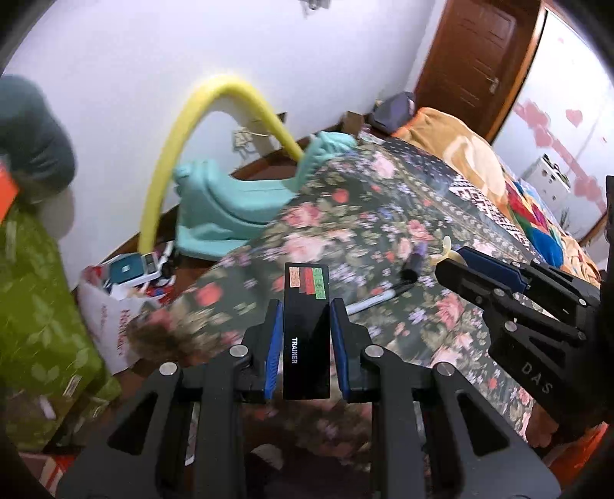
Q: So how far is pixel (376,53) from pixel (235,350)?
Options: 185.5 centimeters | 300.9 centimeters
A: 185.5 centimeters
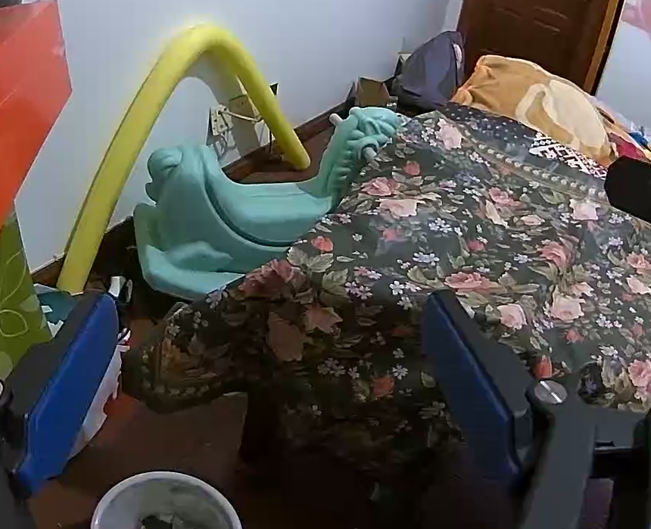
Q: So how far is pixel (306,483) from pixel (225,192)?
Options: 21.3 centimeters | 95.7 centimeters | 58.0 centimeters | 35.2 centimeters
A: 58.0 centimeters
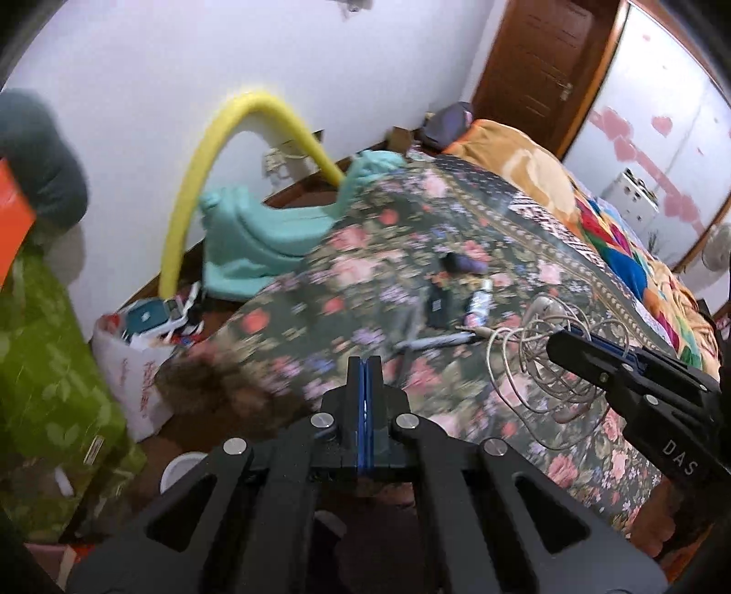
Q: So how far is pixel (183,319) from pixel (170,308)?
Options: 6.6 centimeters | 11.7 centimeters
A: 6.6 centimeters
